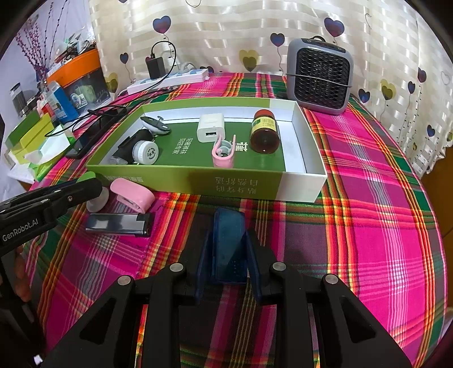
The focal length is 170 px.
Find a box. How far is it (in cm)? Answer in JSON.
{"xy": [198, 181], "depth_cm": 14.0}
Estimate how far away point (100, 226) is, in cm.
12.9
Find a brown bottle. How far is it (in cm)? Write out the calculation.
Position in the image: (265, 133)
Edges: (250, 131), (278, 131)
Apparent span = 278 - 250 = 28 px
Real span ≈ 2.8 cm
Depth = focal length × real span / apparent span = 170 × 2.8 / 28 = 17.0 cm
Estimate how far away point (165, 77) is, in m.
0.391
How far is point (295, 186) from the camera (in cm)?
13.0
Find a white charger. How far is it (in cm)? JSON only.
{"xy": [209, 127], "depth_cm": 19.1}
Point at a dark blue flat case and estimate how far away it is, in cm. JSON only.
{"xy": [229, 241], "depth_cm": 11.2}
